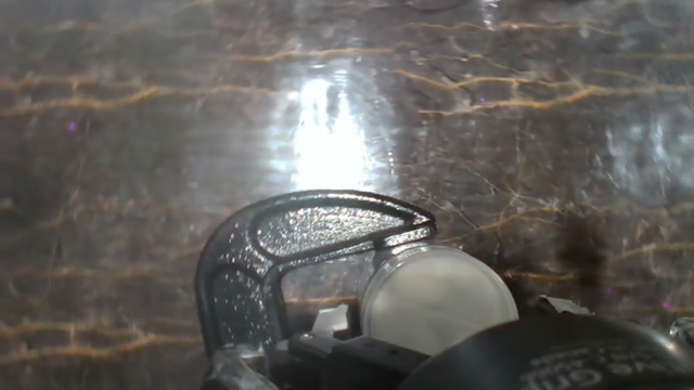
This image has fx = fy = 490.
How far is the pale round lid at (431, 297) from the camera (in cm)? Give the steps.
Actual size ≈ 6.1 cm
Edge pixels: (362, 327), (493, 272)
Size in pixels = √((493 - 362)² + (327 - 272)²) = 142 px
Depth = focal length × actual size / size in pixels = 490 × 6.1 / 142 = 21.0 cm
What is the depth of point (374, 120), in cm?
29.1
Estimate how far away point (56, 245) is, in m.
0.287
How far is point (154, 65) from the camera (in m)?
0.290
